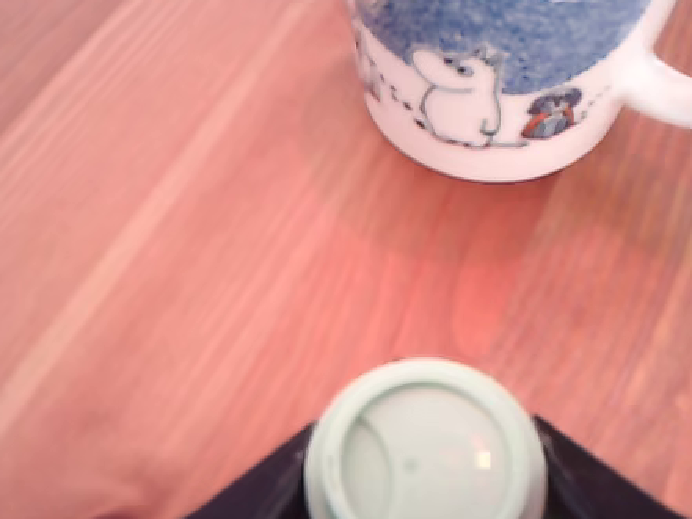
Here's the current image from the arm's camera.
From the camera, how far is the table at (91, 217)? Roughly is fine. 18 cm
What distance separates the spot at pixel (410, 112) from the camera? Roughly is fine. 17 cm
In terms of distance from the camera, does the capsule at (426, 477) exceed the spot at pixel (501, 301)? no
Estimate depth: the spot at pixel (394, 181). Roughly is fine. 18 cm
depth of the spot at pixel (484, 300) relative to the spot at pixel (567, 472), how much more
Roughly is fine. 6 cm
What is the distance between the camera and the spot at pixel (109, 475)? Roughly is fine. 15 cm
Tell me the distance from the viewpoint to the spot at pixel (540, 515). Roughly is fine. 10 cm
